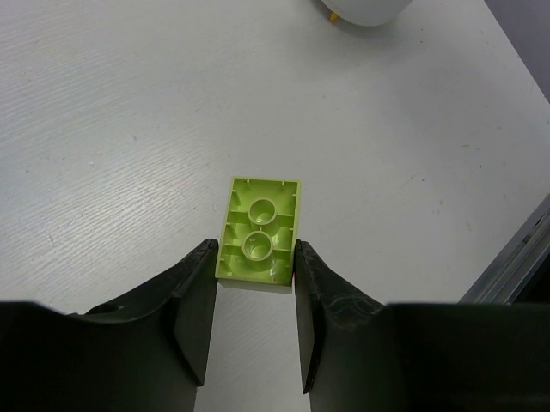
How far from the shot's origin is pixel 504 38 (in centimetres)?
55.6

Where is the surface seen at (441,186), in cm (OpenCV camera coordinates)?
(22.5, -3.0, 43.6)

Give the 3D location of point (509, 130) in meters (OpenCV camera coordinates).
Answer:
(0.368, -0.122, 0.511)

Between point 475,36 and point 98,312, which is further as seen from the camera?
point 475,36

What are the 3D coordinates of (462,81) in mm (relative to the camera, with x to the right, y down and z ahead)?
(287, -190, 494)

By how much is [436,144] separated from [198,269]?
1.423 ft

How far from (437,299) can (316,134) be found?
0.796 ft

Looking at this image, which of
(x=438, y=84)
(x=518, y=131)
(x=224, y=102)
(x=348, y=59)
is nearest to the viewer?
(x=224, y=102)

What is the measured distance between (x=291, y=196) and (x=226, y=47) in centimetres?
28.0

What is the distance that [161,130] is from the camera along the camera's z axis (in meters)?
0.321

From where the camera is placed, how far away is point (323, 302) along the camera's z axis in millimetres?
80

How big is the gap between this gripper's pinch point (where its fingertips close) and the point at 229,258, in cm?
1.4

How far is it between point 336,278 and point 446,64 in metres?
0.513

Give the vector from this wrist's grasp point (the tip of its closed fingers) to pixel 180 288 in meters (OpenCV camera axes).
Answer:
(-0.018, 0.004, -0.060)

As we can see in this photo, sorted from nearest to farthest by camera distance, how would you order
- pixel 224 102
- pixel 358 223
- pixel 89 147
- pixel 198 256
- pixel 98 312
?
pixel 98 312
pixel 198 256
pixel 89 147
pixel 224 102
pixel 358 223

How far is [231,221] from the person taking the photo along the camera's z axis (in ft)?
0.485

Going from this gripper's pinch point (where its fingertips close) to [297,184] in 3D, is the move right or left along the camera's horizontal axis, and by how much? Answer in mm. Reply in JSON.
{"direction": "right", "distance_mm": 18}

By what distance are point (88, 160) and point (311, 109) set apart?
238mm

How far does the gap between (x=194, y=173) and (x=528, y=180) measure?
49.7 centimetres

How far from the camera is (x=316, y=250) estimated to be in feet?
1.163

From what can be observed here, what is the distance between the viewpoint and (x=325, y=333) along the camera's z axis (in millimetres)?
67

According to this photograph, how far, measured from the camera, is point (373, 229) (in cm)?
38.5

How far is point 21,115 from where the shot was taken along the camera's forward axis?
0.924ft

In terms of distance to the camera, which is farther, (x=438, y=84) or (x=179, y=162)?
(x=438, y=84)

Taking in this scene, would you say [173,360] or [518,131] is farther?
[518,131]

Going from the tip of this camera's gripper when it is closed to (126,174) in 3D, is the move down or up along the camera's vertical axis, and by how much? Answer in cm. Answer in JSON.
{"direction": "up", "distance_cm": 4.8}

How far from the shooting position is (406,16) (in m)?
0.478
